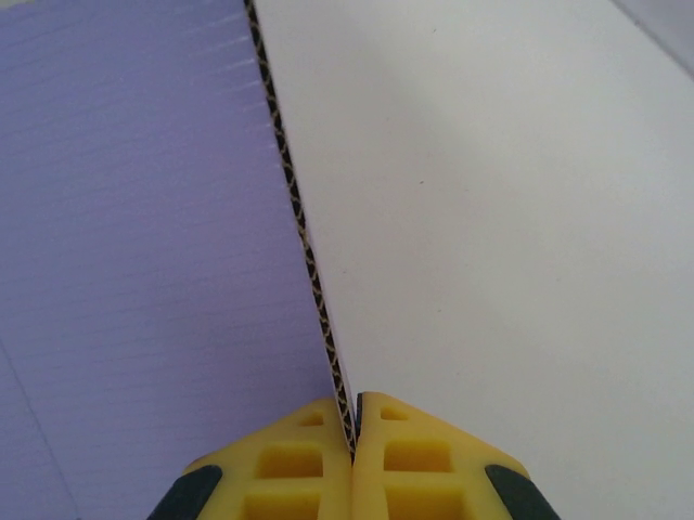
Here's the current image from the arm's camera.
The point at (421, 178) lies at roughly 24.0 cm from the camera.
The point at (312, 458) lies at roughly 7.1 cm from the camera.
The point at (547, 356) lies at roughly 23.0 cm from the camera.
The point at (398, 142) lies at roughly 24.2 cm from the camera.
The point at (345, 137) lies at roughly 23.4 cm from the camera.
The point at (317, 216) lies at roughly 21.7 cm from the camera.
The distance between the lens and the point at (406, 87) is 25.4 cm.
